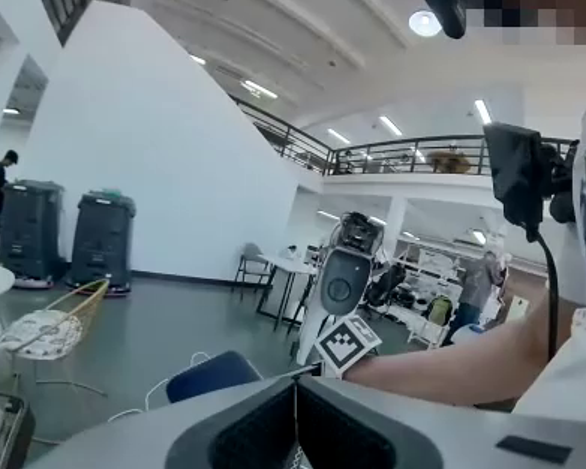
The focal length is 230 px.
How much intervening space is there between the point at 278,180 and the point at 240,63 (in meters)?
5.48

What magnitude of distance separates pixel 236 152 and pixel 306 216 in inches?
150.18

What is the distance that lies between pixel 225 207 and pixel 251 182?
590 millimetres

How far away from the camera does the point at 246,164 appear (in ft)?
11.63

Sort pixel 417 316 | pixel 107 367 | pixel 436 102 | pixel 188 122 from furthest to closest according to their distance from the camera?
pixel 436 102, pixel 417 316, pixel 188 122, pixel 107 367

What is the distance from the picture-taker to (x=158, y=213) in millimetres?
2879

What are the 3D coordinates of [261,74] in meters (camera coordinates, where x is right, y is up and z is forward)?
(-1.028, 5.438, 6.975)

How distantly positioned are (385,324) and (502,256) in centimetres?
229.5

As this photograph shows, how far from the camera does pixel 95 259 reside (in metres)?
1.92

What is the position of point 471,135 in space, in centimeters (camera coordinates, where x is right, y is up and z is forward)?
(331.1, 196.1, 354.6)

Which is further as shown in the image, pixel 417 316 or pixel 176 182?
pixel 417 316

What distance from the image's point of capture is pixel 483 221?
442.4 centimetres

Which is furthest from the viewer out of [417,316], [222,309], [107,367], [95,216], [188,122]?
[417,316]

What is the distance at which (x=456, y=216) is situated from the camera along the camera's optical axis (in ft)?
15.10

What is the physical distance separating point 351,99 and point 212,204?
5.55m

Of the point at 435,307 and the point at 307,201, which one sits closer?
the point at 435,307

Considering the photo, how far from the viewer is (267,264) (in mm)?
3651

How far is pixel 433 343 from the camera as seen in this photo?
2899mm

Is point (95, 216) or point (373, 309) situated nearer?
point (95, 216)

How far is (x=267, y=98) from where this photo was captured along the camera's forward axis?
792.1 cm

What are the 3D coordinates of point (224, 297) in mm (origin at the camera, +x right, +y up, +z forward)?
(-990, -886, 3065)

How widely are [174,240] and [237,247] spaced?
1.00 meters

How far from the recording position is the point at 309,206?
22.710 feet
